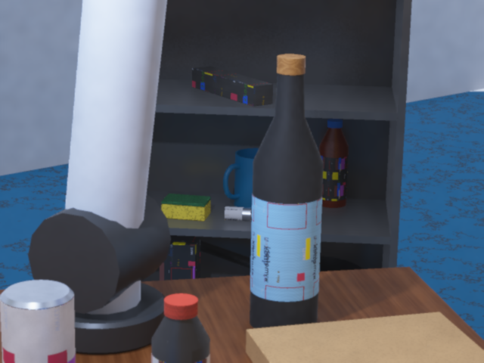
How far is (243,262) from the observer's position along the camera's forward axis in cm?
243.0

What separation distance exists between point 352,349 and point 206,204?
3.624 ft

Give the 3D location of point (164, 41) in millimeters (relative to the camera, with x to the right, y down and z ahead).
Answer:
(-155, -281, 2403)

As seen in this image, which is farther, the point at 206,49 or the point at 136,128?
the point at 206,49

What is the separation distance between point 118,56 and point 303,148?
223 mm

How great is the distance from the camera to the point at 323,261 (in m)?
2.478

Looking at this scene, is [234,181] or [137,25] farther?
[234,181]

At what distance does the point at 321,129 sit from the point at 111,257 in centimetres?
125.6

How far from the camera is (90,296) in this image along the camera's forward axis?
4.070 ft

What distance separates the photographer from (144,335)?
1.264 m

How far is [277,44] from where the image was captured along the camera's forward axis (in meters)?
2.387

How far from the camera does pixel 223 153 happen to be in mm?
2456

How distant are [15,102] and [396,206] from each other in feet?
7.956

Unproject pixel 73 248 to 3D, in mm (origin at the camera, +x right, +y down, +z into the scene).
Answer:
(-173, 69, 1234)

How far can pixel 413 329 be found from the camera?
1.266m

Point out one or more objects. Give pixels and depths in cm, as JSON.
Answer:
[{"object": "bottle", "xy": [181, 333], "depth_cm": 105.7}]

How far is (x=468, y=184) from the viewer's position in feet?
14.331

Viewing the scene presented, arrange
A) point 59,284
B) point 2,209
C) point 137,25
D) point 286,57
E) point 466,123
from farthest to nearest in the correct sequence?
1. point 466,123
2. point 2,209
3. point 286,57
4. point 137,25
5. point 59,284
